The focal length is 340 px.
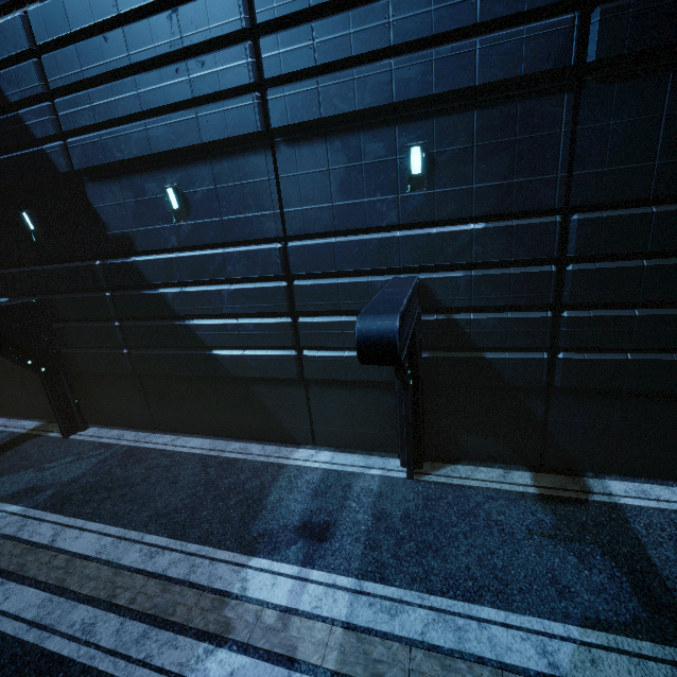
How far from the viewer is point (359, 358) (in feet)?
15.2

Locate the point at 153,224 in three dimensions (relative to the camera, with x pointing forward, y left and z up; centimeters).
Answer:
(935, 509, 314)

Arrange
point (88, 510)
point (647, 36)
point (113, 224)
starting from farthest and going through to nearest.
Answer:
point (113, 224), point (88, 510), point (647, 36)

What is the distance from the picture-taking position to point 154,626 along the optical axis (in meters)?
5.80

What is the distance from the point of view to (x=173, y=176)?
872cm

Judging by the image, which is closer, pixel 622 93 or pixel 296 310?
pixel 622 93

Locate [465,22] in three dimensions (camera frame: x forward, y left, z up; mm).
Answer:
(5975, -2231, 5550)

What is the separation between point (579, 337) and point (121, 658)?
9.97 meters

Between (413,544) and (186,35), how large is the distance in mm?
11708

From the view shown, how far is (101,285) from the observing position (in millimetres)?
10306

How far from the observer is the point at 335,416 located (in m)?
9.62

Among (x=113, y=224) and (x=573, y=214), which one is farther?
(x=113, y=224)

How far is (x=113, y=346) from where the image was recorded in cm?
1103

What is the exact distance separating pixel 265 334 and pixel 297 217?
3156 mm

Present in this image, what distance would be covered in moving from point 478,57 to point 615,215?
3.80 metres

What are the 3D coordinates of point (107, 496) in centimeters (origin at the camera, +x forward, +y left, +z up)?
(900, 612, -418)

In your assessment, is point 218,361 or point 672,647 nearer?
point 672,647

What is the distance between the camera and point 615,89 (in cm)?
585

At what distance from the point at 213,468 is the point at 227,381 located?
2.49 meters

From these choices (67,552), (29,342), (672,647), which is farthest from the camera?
(29,342)

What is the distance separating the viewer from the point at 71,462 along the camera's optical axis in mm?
10671

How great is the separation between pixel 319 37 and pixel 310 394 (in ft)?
26.5

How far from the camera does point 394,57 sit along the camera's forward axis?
6.48 metres
